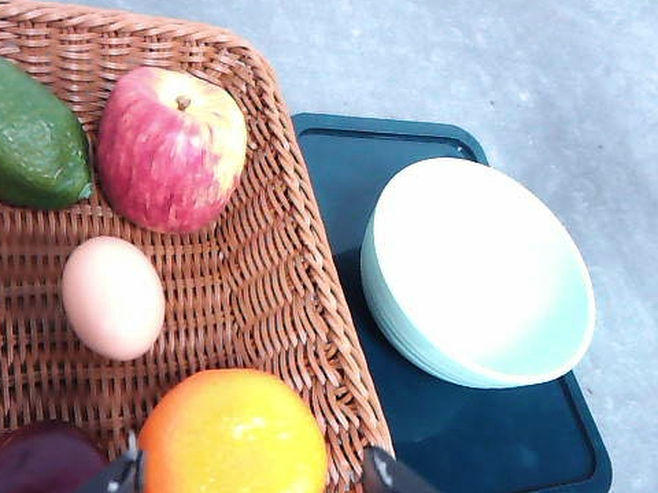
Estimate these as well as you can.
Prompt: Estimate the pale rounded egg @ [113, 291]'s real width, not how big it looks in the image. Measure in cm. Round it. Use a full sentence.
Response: The estimated width of the pale rounded egg @ [113, 291] is 4 cm.

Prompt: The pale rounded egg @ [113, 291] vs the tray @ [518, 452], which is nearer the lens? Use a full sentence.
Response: Of the pale rounded egg @ [113, 291] and the tray @ [518, 452], nearest the camera position is the pale rounded egg.

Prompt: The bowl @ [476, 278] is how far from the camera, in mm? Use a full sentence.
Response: Seen from the camera, the bowl @ [476, 278] lies at a depth of 398 mm.

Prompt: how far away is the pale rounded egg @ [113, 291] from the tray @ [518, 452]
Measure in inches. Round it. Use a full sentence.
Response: The 3D distance between the tray @ [518, 452] and the pale rounded egg @ [113, 291] comes to 10 in.

